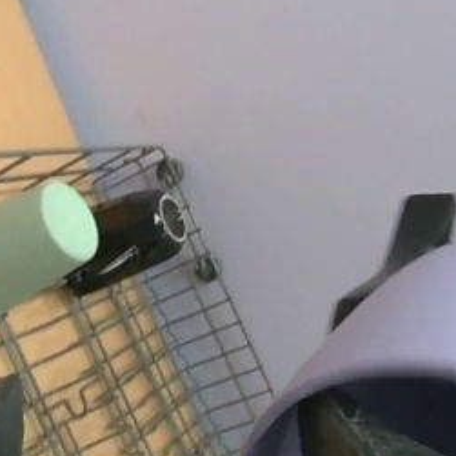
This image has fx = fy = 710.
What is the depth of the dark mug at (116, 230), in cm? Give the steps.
Physical span ≈ 7.5 cm
Edge pixels: (104, 202), (135, 274)
Span in the image = sqrt((135 - 104)^2 + (274 - 202)^2) = 78 px
Depth = focal length * physical span / span in the image = 710 * 7.5 / 78 = 68.3 cm
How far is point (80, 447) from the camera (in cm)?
63.9
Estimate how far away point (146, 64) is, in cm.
81.5
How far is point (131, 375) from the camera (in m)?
0.752
